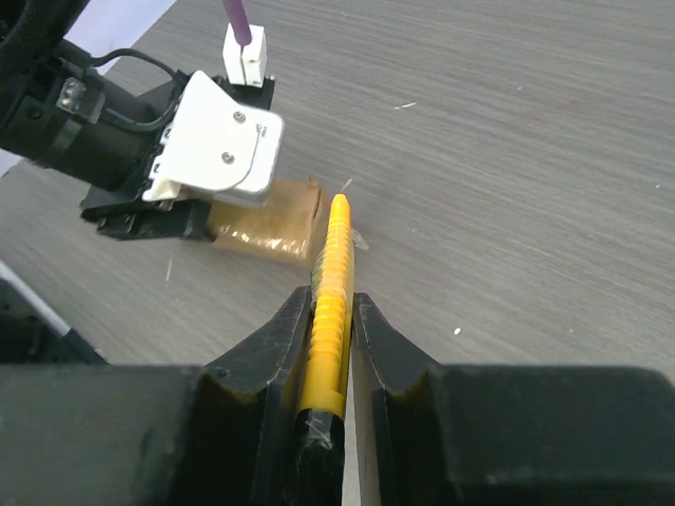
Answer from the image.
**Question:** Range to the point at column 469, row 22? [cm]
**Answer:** From the lens, the point at column 469, row 22 is about 45.9 centimeters away.

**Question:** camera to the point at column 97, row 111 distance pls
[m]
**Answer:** The point at column 97, row 111 sits 0.193 meters from the camera.

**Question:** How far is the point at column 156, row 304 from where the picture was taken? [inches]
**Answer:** In this image, the depth of the point at column 156, row 304 is roughly 15.6 inches.

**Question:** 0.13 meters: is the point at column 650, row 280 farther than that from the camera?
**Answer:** yes

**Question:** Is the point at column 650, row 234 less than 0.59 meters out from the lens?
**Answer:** yes

